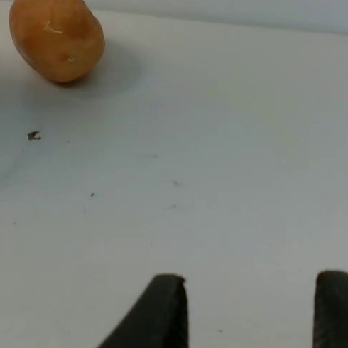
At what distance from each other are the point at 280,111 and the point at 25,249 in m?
0.207

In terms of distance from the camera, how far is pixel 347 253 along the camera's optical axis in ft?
1.120

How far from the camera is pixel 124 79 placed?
19.18 inches

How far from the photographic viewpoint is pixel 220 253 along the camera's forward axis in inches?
13.45

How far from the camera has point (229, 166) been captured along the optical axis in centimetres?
40.2

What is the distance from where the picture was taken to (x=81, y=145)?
42.0 centimetres

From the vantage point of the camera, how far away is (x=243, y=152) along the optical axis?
41.5cm

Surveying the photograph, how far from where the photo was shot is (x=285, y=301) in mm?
315

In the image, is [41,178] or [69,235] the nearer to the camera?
[69,235]

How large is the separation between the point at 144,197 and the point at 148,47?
19.3 cm

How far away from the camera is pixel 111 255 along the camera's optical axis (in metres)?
0.341

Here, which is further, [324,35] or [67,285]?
[324,35]

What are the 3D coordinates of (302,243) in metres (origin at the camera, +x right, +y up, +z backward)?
(0.070, -0.038, -0.347)

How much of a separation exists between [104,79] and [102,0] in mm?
132

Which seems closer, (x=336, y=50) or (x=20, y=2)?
(x=20, y=2)

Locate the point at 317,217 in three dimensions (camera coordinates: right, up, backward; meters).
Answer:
(0.082, -0.025, -0.365)

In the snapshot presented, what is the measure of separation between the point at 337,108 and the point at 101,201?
7.53 inches
